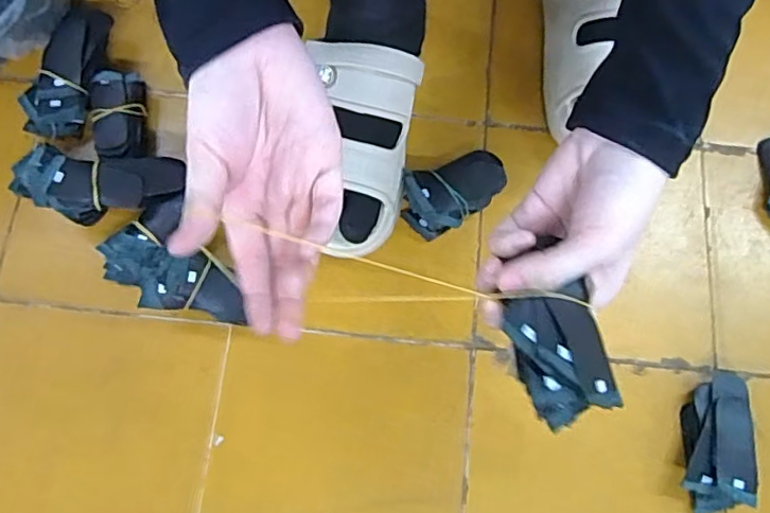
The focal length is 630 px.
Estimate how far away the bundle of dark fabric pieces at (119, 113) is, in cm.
55.8
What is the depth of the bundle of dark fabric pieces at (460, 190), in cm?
54.5
